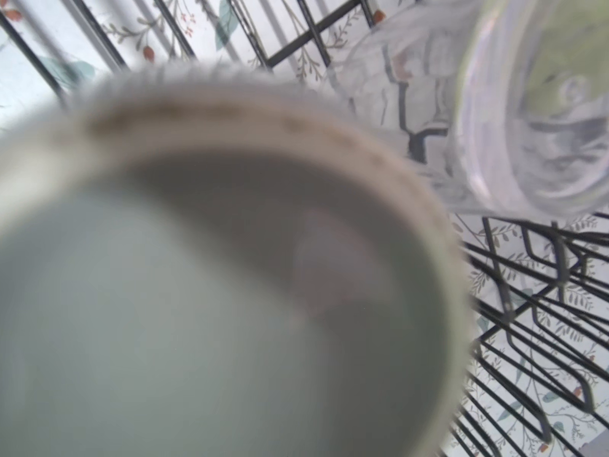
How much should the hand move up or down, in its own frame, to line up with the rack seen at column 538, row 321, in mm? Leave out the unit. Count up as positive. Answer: -92
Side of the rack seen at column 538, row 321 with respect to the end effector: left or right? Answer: right
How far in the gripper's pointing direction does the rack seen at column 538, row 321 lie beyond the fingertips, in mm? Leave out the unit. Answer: 113
